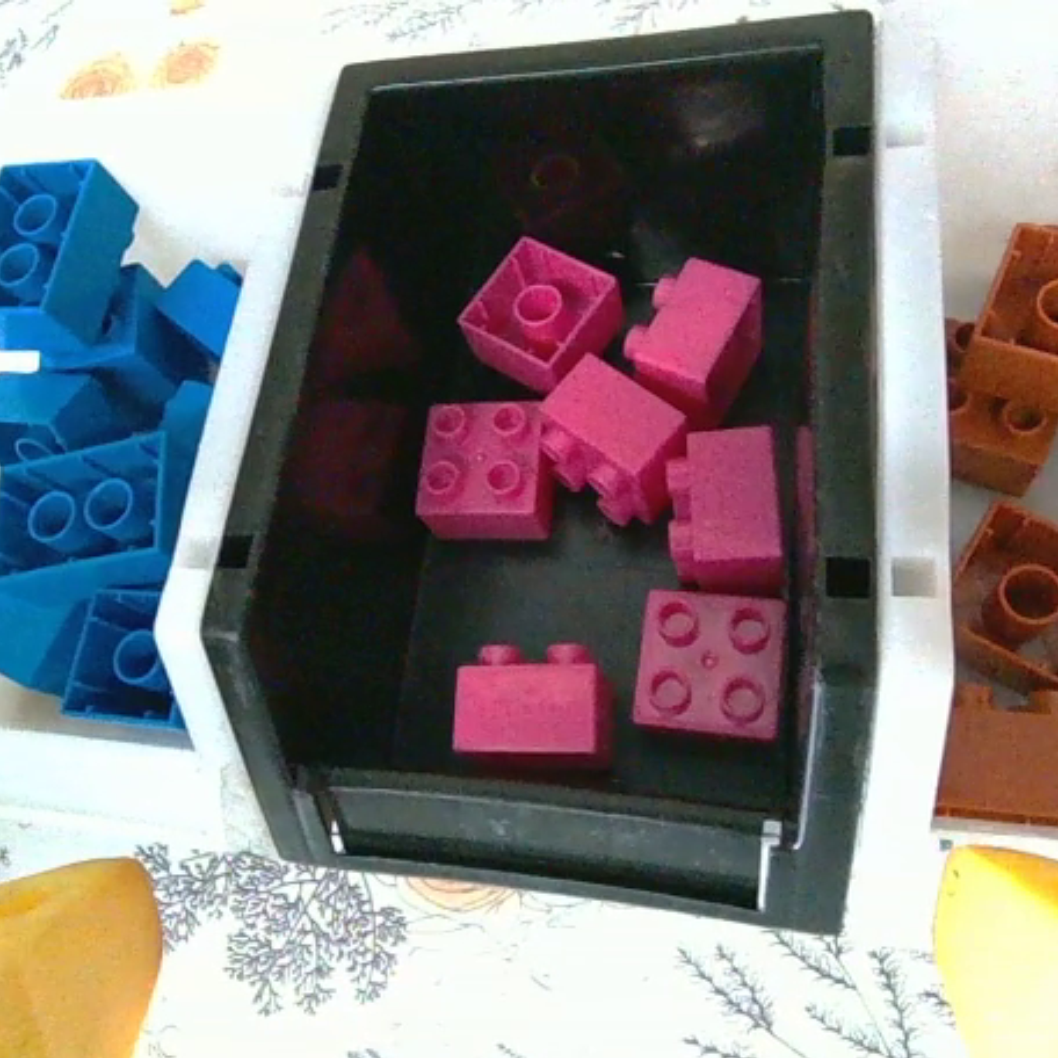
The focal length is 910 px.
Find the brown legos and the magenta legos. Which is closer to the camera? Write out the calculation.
Brown legos: pixel (1052, 581), depth ~ 18.8 cm
Magenta legos: pixel (599, 441), depth ~ 21.3 cm
Comparison: 18.8 < 21.3
Closer: brown legos
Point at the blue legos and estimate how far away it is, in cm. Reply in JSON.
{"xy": [66, 511], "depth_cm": 22.5}
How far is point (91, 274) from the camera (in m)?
0.239
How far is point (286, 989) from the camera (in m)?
0.222
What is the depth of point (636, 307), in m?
0.255
